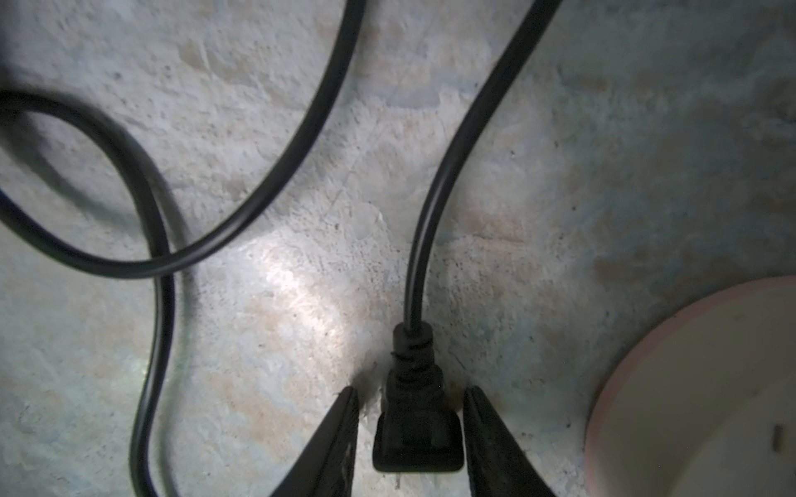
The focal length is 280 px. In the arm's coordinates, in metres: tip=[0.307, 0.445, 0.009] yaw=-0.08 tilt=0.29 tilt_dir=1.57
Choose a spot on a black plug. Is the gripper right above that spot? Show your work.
Black plug: pixel (416, 425)
Where the gripper would land: (406, 405)
Gap right in the picture ≈ 0.004 m
Gap up in the picture ≈ 0.005 m (as if seen from straight overhead; perspective puts the point's pixel below the landing spot)
Picture right, in the arm's axes = (cos(yaw), sin(yaw)) = (cos(-0.08), sin(-0.08)) = (0.997, -0.080)
Picture up, in the arm's axes = (-sin(yaw), cos(yaw)) = (0.080, 0.997)
Move = gap right × picture right + gap up × picture up = 0.004 × (0.997, -0.080) + 0.005 × (0.080, 0.997) = (0.004, 0.005) m
Goal = tip + move = (0.307, 0.445) + (0.004, 0.005) = (0.311, 0.450) m
Distance to move = √(0.004² + 0.005²) = 0.006 m
Lined up (within 0.02 m)? 0.006 < 0.02, so yes
